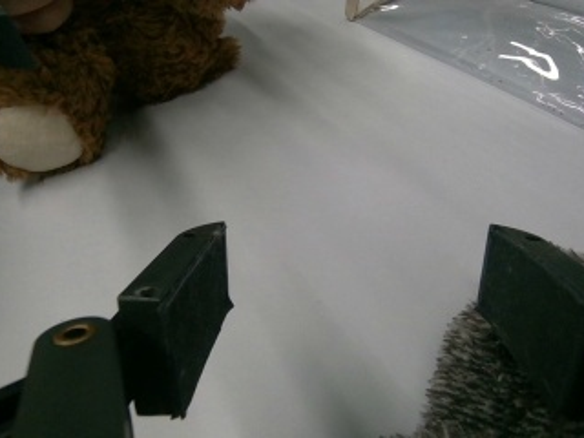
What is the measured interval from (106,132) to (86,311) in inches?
6.04

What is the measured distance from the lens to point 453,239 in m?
0.168

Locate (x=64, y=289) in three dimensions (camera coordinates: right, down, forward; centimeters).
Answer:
(-11.2, 3.5, 20.1)

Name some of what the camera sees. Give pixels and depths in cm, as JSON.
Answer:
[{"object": "knit", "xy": [484, 402], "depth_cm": 11.7}]

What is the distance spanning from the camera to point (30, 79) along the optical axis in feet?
0.787

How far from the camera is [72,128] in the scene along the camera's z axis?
0.832ft

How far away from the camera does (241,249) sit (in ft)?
0.631

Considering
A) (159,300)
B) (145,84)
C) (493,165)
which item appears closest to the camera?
(159,300)

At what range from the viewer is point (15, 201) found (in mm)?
260

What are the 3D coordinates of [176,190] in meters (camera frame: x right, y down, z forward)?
(-0.066, -0.016, 0.232)

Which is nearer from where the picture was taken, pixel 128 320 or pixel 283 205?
pixel 128 320

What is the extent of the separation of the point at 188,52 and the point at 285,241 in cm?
17.7

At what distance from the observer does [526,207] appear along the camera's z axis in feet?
0.559

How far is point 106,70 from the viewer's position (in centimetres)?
26.4

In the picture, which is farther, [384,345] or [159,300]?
[384,345]

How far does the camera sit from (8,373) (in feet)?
0.575

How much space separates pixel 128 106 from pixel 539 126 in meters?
0.281

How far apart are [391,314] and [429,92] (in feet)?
0.507
